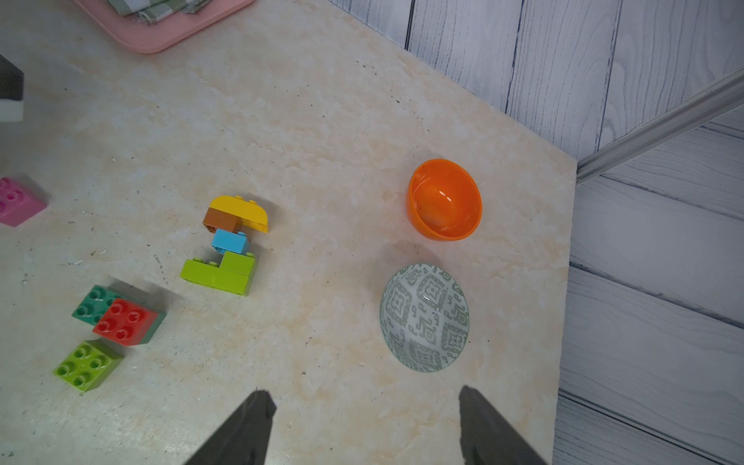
**Question:** Say the red brick @ (126, 321) is blown rightward. Does it drift toward the middle or the edge of the image?
**Answer:** the middle

**Question:** Would you disagree or agree with calling it a mistake to say the lime square is right of the gripper from the camera's view?
**Answer:** agree

